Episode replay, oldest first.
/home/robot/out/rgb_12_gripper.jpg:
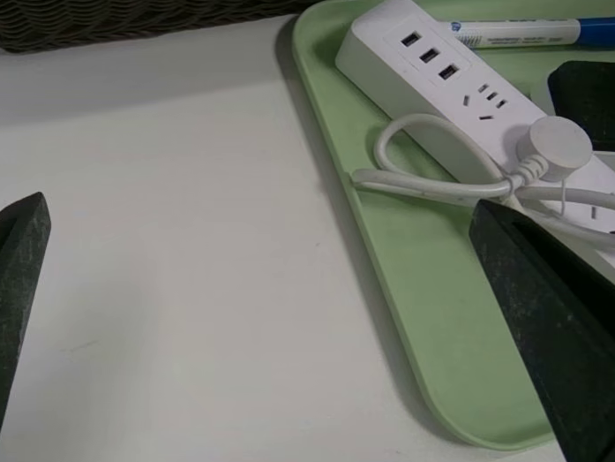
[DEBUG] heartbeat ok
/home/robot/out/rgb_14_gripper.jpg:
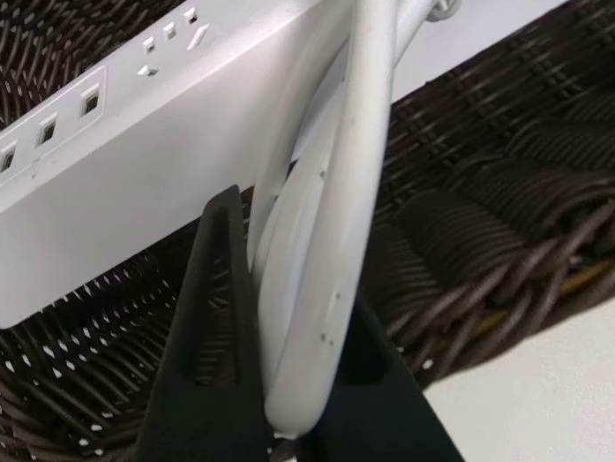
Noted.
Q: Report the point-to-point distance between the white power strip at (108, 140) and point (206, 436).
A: 9 centimetres or so.
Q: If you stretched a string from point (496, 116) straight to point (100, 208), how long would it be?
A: Looks like 14 centimetres.
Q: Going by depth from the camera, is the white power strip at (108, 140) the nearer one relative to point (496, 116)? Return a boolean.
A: True
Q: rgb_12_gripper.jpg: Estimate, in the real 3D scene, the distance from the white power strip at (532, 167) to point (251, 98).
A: They're about 15 centimetres apart.
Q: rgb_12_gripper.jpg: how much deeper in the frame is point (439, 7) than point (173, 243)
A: by 10 centimetres
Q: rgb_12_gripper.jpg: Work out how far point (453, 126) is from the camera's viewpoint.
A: Close to 31 centimetres.
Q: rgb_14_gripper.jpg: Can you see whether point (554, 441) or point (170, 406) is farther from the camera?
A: Point (554, 441), by depth.
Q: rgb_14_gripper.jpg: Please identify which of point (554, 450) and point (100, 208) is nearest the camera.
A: The closer one is point (100, 208).
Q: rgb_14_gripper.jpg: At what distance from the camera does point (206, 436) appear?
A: 9 centimetres.
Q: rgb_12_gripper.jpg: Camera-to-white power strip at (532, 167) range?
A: I'd estimate 29 centimetres.
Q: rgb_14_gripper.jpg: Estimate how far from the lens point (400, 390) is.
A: 11 centimetres, roughly.
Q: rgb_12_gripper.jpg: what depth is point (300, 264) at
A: It's about 29 centimetres away.
